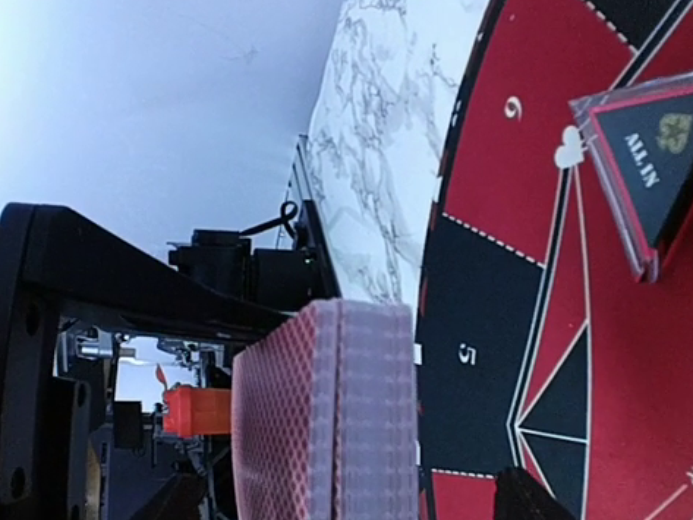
[INFO] the point at (664,172) vs the point at (369,340) depth delta: 4.1 centimeters
[INFO] distance the point at (101,479) to the point at (88,2): 342.7 centimeters
[INFO] sensor-to-point at (434,342) distance: 26.9 centimeters
[INFO] depth at the point at (101,479): 300.0 centimeters
[INFO] range to the point at (479,35): 23.3 centimeters
[INFO] the point at (306,156) z-depth: 59.2 centimeters
[INFO] the point at (88,2) depth value: 45.0 centimeters
[INFO] 3D dist the point at (664,172) to the point at (434,342): 16.6 centimeters
